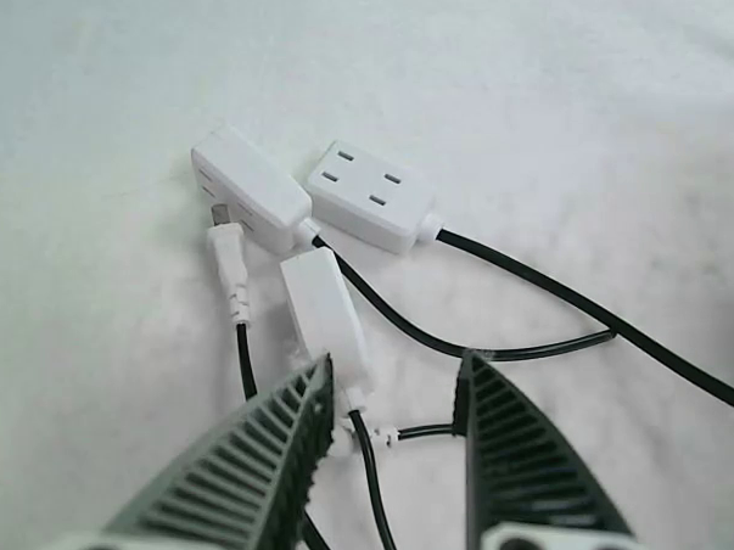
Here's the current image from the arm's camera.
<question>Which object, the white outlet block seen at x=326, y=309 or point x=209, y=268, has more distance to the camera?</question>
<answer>I'd go with point x=209, y=268.</answer>
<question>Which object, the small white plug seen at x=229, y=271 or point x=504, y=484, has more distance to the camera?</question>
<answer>I'd go with the small white plug seen at x=229, y=271.</answer>
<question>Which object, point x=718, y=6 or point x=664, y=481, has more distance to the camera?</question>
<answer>I'd go with point x=718, y=6.</answer>
